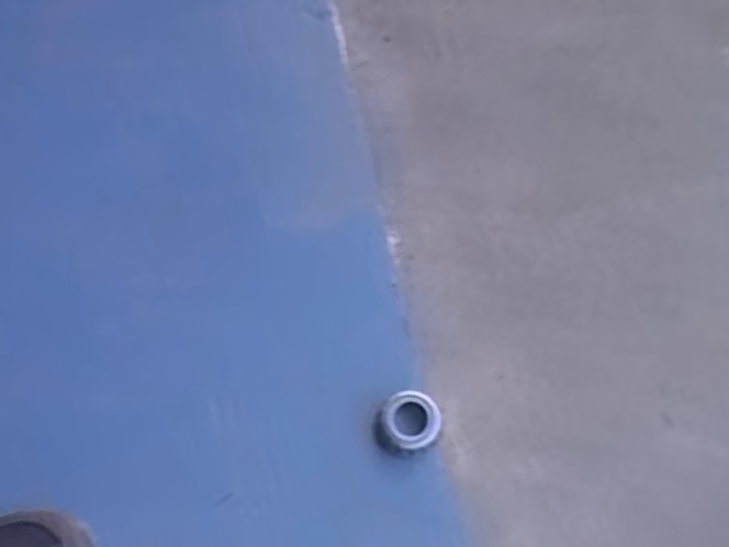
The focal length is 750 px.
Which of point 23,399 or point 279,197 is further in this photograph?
point 279,197

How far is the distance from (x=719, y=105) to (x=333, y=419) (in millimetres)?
539

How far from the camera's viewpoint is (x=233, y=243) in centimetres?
71.9

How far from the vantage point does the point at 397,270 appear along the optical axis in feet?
2.323

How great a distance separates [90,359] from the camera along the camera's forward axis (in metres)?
0.677

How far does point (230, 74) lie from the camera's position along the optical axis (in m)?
0.815

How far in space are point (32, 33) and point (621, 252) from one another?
0.682 m

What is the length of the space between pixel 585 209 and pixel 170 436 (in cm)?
44.7

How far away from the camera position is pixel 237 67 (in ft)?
2.688

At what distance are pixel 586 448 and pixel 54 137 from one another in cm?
61.0

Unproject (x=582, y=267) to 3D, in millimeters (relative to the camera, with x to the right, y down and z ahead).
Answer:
(206, -6, 711)

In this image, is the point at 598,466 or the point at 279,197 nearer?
the point at 598,466

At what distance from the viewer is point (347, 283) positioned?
69.8cm

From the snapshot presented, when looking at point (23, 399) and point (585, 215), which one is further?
point (585, 215)

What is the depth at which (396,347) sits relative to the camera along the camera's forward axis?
2.189ft

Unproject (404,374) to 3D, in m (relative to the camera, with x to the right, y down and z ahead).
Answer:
(0.035, 0.088, 0.654)

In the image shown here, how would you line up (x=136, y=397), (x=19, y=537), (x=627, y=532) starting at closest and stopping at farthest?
(x=19, y=537), (x=627, y=532), (x=136, y=397)

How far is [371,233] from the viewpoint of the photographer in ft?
2.372

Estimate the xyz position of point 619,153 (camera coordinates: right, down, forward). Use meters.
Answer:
(0.264, -0.124, 0.776)

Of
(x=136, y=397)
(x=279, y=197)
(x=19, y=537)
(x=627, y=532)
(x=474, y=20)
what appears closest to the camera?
(x=19, y=537)

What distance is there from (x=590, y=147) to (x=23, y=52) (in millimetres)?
628

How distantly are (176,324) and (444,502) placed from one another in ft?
0.939

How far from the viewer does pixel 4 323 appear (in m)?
0.694
